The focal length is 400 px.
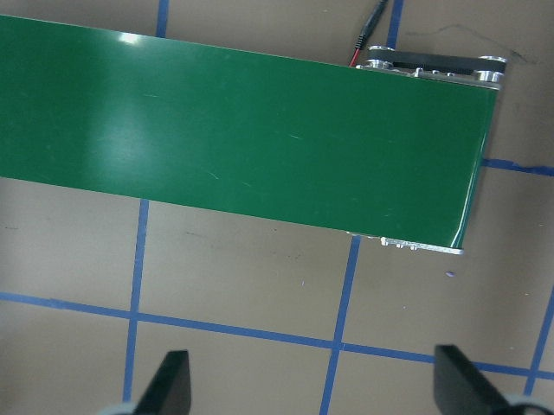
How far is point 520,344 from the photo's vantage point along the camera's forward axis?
472mm

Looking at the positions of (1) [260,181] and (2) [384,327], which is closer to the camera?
(1) [260,181]

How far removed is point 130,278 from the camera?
46.9 cm

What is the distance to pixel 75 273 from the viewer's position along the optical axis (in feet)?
1.541

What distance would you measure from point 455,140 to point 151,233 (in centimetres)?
33.4

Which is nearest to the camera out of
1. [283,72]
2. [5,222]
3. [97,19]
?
[283,72]

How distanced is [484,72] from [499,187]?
142mm

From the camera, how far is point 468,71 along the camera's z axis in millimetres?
364

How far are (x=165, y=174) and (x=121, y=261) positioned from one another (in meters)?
0.151

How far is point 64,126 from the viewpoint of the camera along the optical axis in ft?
1.225

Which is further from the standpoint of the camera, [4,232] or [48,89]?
[4,232]

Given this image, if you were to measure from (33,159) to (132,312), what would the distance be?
8.09 inches

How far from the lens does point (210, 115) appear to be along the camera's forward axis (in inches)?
14.53

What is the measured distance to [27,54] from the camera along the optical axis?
36.4 centimetres

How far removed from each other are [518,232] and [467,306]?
0.102m

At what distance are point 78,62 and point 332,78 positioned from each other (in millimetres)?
232

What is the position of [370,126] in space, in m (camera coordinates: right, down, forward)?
(0.083, -0.074, 0.367)

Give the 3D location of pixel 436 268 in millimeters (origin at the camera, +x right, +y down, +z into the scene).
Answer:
(179, 71, 458)

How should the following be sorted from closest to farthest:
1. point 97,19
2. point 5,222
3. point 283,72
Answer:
1. point 283,72
2. point 97,19
3. point 5,222

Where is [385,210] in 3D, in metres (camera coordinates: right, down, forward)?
(0.099, 0.003, 0.377)

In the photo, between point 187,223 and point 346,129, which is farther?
point 187,223

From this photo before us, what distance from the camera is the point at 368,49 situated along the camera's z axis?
41.6cm

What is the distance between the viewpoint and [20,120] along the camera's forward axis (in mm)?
374
